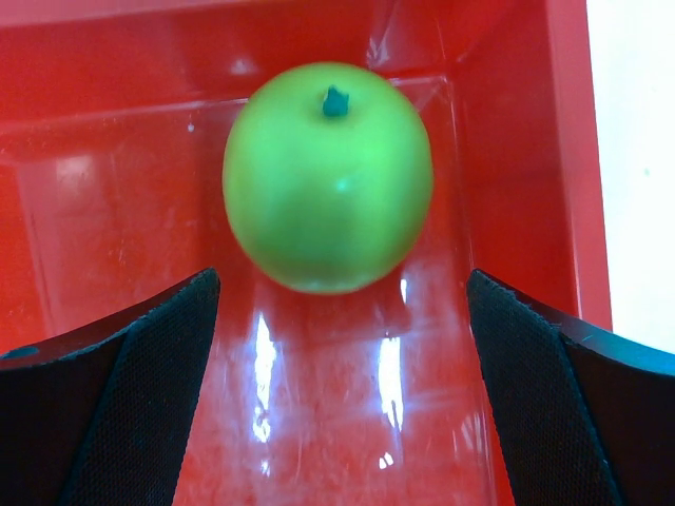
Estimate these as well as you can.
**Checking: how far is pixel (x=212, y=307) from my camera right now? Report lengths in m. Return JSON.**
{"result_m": 0.145}

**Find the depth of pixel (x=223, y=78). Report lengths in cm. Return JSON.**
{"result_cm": 16.9}

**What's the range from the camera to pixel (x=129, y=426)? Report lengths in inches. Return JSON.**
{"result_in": 3.6}

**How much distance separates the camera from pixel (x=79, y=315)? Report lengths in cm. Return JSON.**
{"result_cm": 18.7}

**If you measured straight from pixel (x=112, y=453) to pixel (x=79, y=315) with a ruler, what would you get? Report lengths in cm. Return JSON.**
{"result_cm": 12.6}

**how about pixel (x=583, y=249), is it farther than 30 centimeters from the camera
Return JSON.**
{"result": false}

